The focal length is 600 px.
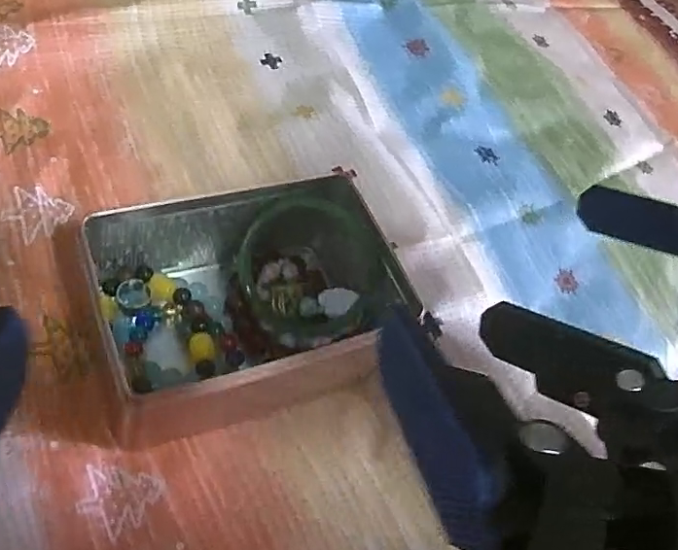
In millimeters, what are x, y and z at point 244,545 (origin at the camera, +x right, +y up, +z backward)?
(-36, -124, -250)

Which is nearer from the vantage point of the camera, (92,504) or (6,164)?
(92,504)

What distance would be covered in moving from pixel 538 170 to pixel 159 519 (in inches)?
14.82

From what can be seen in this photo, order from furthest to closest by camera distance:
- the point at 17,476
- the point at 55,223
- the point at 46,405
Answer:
the point at 55,223 > the point at 46,405 > the point at 17,476

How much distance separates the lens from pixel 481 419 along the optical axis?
0.092 meters

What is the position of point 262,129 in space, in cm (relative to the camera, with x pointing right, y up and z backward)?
(-5.0, 9.7, -38.9)

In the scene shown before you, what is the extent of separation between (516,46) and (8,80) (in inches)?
18.44

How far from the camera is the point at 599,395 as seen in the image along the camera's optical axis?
136 mm

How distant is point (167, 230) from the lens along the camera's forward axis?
0.280m

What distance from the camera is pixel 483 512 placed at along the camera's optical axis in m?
0.081

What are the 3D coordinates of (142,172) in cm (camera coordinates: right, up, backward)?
(-11.8, 6.1, -34.2)

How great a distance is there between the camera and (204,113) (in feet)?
1.250

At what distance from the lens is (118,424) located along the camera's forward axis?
0.253 meters

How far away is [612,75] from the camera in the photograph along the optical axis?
23.55 inches

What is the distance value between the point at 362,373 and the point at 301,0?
31.2 cm

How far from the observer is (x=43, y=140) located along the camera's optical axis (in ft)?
1.069

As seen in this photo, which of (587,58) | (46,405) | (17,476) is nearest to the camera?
(17,476)

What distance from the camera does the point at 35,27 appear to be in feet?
1.130

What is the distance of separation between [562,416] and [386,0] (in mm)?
384

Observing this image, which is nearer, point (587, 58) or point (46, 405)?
point (46, 405)

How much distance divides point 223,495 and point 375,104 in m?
0.301

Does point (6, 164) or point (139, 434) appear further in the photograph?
point (6, 164)

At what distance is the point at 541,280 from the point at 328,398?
183 millimetres
